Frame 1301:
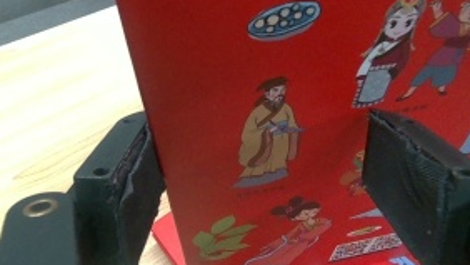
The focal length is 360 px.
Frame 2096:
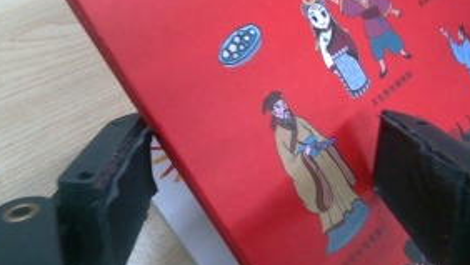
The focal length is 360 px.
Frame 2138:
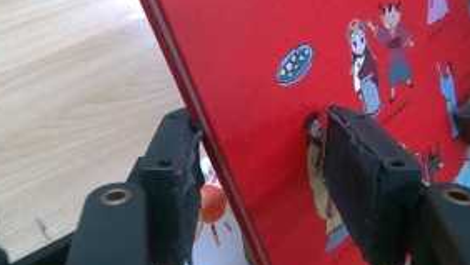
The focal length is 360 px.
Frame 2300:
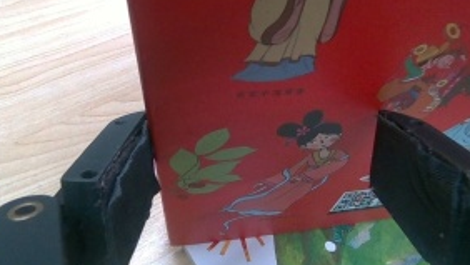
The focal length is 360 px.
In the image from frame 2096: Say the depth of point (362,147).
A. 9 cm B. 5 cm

A

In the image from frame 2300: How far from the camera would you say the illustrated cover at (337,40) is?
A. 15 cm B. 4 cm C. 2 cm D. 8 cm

D

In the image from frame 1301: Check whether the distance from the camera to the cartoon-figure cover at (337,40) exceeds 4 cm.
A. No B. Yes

B

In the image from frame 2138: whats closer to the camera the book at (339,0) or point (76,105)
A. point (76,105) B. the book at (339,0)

B

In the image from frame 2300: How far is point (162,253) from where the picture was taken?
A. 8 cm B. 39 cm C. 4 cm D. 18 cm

D

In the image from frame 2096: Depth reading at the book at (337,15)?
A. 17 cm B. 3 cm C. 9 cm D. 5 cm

C

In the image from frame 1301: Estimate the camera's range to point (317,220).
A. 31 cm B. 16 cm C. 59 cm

B

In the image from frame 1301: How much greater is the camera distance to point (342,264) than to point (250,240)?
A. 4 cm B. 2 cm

A

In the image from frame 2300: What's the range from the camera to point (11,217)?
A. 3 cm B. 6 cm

B

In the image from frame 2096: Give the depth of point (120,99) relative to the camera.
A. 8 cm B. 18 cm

B

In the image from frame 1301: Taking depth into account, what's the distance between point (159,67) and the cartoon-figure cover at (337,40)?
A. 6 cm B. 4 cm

B

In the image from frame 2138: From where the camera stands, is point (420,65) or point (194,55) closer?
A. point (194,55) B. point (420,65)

A

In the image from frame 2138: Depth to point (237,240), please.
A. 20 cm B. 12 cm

A

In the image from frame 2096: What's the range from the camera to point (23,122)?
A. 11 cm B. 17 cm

B

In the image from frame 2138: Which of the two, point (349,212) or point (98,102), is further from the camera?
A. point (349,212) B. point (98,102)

B

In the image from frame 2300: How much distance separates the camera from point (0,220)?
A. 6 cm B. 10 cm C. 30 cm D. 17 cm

A

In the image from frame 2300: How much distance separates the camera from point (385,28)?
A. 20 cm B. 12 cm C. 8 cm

C

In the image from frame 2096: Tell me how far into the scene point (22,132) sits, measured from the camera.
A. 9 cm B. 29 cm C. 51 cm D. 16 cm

D

